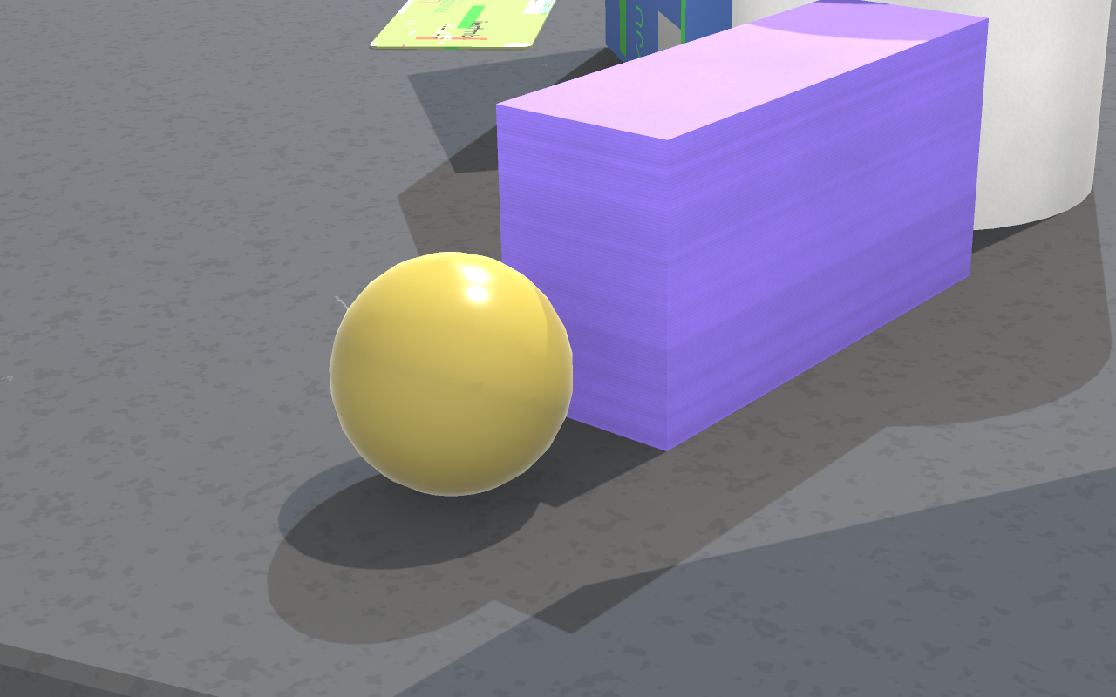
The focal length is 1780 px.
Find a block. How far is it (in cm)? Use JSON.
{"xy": [744, 204], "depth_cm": 30.8}
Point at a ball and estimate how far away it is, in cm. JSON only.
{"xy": [451, 374], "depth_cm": 27.1}
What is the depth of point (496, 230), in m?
0.416
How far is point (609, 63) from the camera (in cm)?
56.1
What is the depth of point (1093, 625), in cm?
25.4
